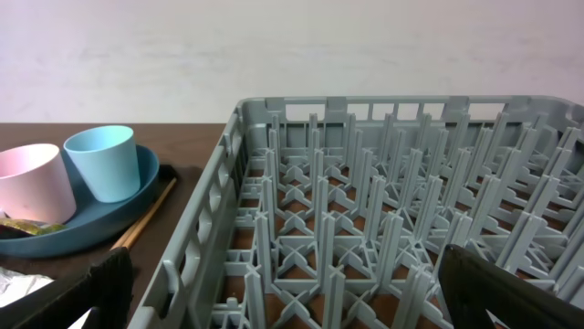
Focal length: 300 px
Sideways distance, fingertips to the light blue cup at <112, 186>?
left by 22.1 cm
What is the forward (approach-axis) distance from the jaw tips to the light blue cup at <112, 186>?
about 24.7 cm
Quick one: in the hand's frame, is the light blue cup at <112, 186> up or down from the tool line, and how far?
down by 10.7 cm
